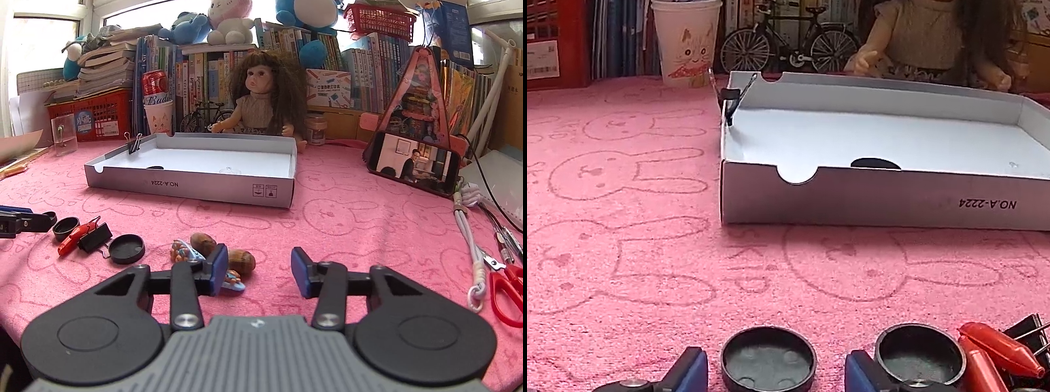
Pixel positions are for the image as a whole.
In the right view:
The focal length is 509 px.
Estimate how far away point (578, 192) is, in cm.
29.2
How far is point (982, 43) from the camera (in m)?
0.500
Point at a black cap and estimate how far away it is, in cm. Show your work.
Pixel: (768, 362)
Opposite edges: (721, 365), (816, 365)
Size in the image = 816 − 721 = 95 px
Physical size ≈ 3.4 cm
Distance = focal length × physical size / size in the image = 509 × 3.4 / 95 = 18.2 cm
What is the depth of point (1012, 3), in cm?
47.4
